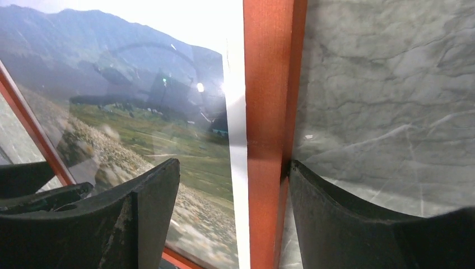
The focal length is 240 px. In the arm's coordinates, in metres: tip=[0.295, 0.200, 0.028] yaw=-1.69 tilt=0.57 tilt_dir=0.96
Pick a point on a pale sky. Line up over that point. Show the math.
Pale sky: pixel (190, 19)
Spot straight below the gripper: (242, 152)
Error right in the image ≈ -0.032 m
Error up in the image ≈ 0.077 m
Image right, in the arm's axes = (cos(yaw), sin(yaw)) = (cos(-1.69), sin(-1.69)) = (-0.119, -0.993)
Image up, in the arm's axes = (-sin(yaw), cos(yaw)) = (0.993, -0.119)
Move = error right × image right + error up × image up = -0.032 × (-0.119, -0.993) + 0.077 × (0.993, -0.119) = (0.080, 0.023) m
Goal = tip + move = (0.295, 0.200) + (0.080, 0.023) = (0.375, 0.223) m
Length of the move = √(0.080² + 0.023²) = 0.083 m
Already lined up (within 0.02 m)? 0.083 ≥ 0.02, so no
